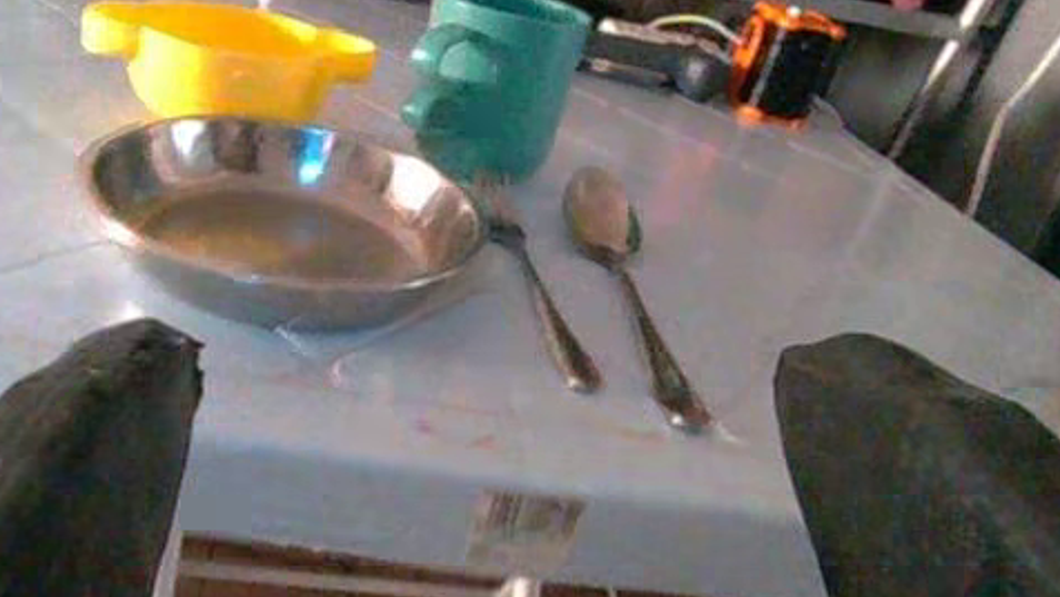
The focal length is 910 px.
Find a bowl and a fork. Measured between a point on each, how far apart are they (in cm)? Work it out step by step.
Bowl: at (277, 226), depth ≈ 39.3 cm
Fork: at (575, 361), depth ≈ 34.3 cm
Gap in the image plane ≈ 13.2 cm
Depth gap = 39.3 - 34.3 = 5.0 cm
Total distance = √(gap in the image plane² + depth gap²) = √(13.2² + 5.0²) = 14.1 cm
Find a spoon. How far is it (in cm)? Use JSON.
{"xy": [600, 214], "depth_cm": 44.7}
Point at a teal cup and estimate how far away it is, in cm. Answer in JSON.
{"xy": [495, 59], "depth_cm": 45.1}
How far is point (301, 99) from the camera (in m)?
0.450
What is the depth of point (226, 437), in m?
0.270
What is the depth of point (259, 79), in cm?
42.9
